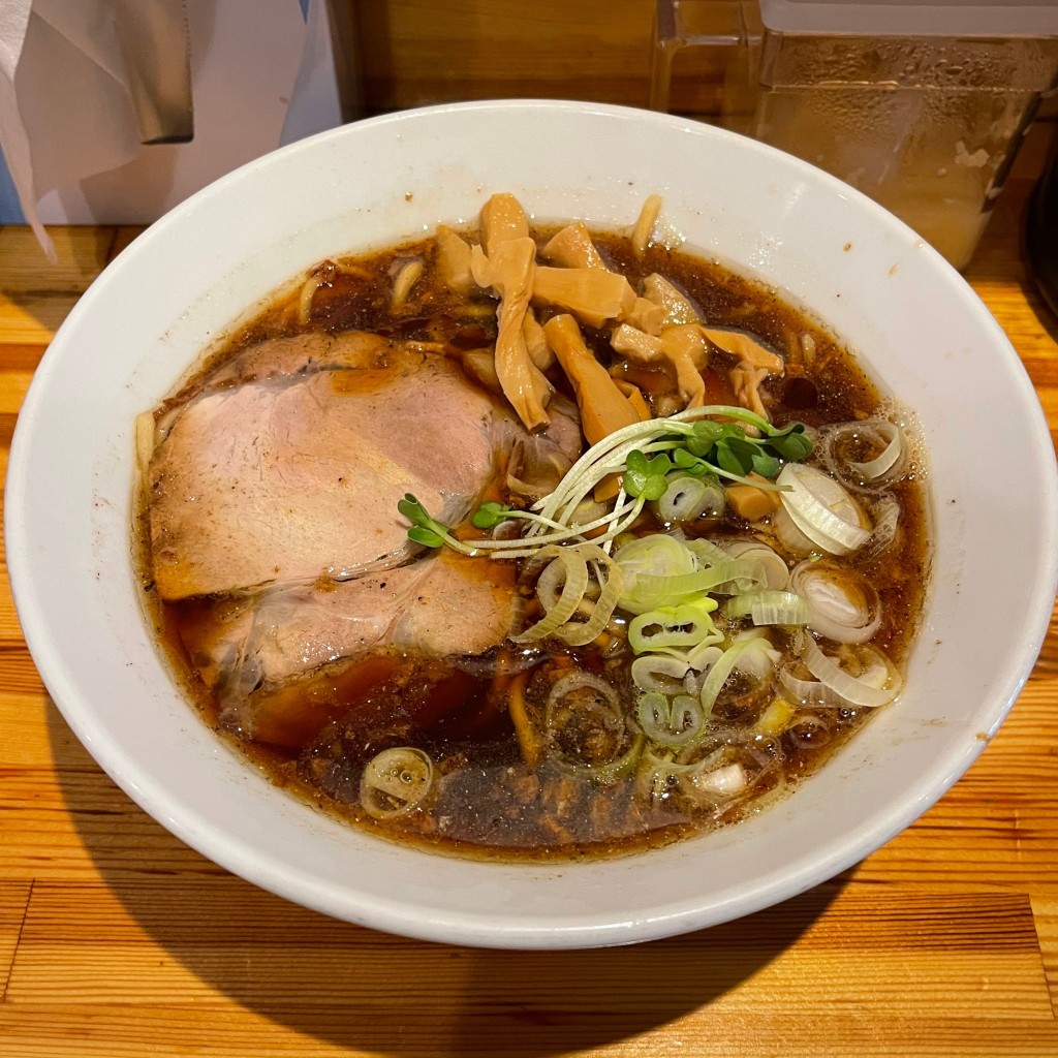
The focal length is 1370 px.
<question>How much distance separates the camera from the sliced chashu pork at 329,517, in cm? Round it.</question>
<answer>29 centimeters</answer>
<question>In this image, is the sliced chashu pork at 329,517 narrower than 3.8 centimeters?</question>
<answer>No</answer>
